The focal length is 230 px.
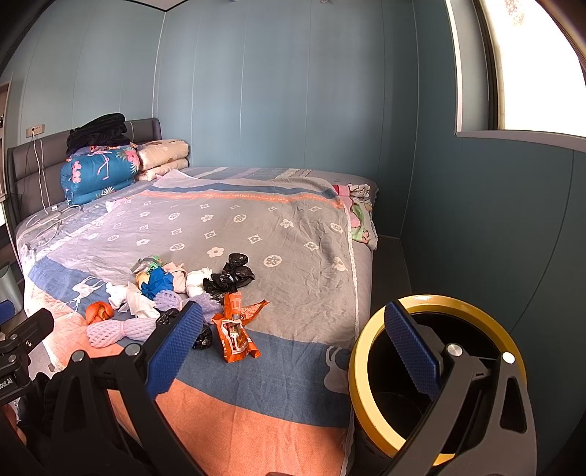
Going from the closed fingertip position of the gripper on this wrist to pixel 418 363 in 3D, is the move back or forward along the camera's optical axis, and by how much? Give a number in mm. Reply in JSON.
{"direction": "back", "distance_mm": 58}

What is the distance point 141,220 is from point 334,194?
0.780 m

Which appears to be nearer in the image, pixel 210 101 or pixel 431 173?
pixel 431 173

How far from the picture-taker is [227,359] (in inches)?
10.50

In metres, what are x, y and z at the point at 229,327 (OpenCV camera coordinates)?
(-0.087, 0.120, 0.275)

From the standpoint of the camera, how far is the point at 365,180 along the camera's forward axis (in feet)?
5.167

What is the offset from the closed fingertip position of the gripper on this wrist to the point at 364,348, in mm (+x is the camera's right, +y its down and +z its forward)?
(80, 91, 100)

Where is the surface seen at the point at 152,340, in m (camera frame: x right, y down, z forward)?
(-0.059, 0.042, 0.072)

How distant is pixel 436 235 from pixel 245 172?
1.372 m

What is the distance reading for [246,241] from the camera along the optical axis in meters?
0.611

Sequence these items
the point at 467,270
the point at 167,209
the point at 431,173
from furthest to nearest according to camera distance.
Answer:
the point at 431,173, the point at 167,209, the point at 467,270

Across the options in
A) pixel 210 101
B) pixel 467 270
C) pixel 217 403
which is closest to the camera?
pixel 217 403

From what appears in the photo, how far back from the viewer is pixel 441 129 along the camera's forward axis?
866 mm

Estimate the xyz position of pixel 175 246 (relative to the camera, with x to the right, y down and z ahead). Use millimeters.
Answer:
(-347, 27, 587)

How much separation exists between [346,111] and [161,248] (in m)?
1.554

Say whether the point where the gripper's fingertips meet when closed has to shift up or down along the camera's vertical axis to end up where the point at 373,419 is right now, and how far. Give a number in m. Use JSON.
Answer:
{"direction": "down", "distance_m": 0.131}

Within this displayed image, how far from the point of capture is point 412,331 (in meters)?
0.082

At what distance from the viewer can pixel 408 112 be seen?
4.384 ft

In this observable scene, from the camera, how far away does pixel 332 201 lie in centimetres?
85.0

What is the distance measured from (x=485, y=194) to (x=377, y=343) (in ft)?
1.872

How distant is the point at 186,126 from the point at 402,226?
2268 mm

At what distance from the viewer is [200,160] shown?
6.716ft

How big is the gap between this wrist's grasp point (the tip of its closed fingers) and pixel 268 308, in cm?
27.2

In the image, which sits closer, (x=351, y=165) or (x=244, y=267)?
(x=244, y=267)

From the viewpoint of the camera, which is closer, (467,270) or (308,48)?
(467,270)

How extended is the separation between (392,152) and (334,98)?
0.611 metres

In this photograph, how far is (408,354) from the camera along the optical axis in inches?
3.17
